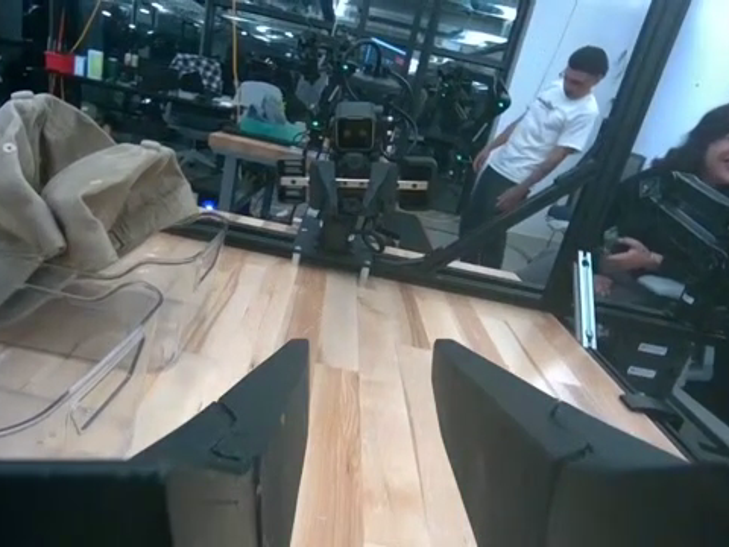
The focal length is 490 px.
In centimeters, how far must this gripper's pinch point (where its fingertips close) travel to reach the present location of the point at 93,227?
32.4

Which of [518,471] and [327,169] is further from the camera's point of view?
[327,169]

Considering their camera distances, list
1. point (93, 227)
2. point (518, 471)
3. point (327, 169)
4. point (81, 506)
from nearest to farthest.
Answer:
point (81, 506)
point (518, 471)
point (93, 227)
point (327, 169)

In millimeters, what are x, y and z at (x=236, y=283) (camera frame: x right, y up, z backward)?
(-170, -13, -640)

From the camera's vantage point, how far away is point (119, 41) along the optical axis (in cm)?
410.5

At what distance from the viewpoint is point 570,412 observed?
0.242 ft

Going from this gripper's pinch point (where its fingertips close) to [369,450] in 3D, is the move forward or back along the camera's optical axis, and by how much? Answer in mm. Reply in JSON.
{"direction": "forward", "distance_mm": 286}

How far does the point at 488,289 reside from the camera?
80.6 centimetres

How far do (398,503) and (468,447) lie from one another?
0.294m

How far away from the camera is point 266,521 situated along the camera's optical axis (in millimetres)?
64

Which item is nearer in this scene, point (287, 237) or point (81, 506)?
point (81, 506)

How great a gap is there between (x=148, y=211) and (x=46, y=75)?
5.088 metres

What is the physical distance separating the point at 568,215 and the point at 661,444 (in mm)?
399

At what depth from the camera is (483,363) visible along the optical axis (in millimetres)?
94

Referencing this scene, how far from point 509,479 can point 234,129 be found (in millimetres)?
2301

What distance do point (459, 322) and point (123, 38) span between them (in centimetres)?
455.7

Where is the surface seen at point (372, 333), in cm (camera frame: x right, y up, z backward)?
(0.9, -7.2, -59.5)

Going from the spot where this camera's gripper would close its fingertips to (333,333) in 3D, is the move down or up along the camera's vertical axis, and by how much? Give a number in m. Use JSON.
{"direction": "down", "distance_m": 0.049}

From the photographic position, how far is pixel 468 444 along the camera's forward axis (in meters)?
0.087

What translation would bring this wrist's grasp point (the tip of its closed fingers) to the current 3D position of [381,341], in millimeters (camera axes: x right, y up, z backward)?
(17, -59, -473)

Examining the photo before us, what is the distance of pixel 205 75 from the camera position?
4045 mm

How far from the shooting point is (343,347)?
544 mm

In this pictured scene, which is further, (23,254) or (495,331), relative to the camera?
(495,331)

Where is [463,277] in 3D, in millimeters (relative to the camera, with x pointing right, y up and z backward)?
(163, -7, -831)

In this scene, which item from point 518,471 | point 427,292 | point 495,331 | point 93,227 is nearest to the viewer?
point 518,471

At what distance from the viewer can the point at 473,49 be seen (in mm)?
3488

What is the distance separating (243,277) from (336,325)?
164 millimetres
